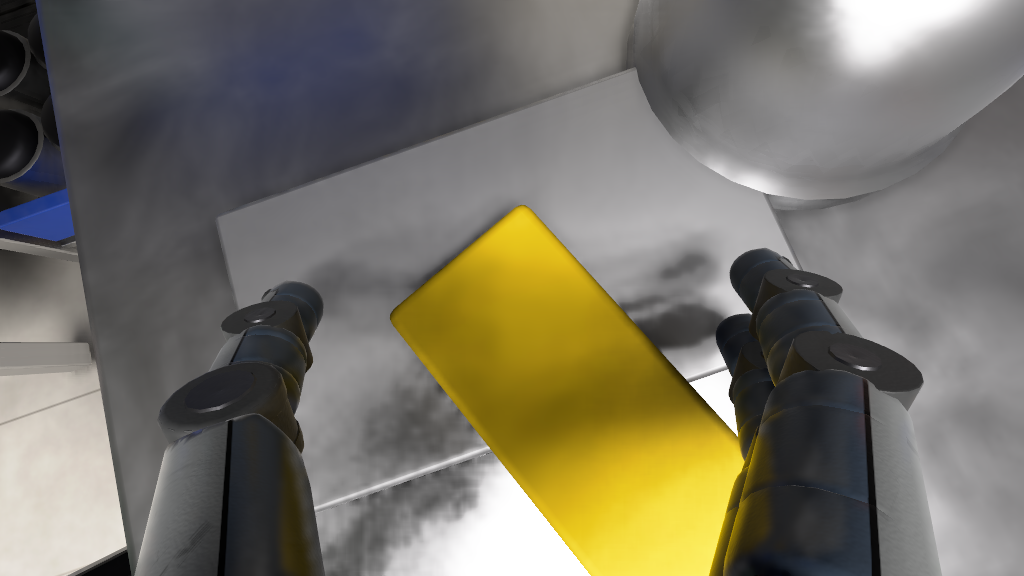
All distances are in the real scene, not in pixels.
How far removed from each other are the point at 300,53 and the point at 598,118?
14.8 centimetres

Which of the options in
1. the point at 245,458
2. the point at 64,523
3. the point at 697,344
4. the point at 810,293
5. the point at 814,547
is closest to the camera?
the point at 814,547

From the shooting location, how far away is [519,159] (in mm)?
160

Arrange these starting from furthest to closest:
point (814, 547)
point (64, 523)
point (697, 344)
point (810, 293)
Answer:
point (64, 523), point (697, 344), point (810, 293), point (814, 547)

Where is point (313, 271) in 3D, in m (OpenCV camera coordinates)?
(-0.082, -0.007, 0.158)

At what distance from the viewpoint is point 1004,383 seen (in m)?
0.149

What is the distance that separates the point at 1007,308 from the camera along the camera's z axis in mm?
152

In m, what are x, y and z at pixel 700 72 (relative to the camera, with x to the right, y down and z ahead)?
(0.067, -0.077, 0.137)

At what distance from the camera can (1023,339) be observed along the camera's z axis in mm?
150

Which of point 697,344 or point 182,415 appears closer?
point 182,415

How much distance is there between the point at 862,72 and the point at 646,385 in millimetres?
108

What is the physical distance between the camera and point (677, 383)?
115 mm

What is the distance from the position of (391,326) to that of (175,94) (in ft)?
0.535

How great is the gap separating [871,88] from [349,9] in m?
0.214

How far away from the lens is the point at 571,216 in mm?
155

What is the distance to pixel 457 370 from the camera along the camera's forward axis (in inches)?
4.69

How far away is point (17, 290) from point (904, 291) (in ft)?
6.322

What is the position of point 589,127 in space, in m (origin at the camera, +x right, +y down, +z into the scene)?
(0.032, -0.067, 0.160)

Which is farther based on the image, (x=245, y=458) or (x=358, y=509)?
(x=358, y=509)

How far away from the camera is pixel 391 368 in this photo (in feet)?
0.493

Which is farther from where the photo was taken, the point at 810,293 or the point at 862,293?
the point at 862,293

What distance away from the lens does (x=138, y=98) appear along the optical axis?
0.617ft
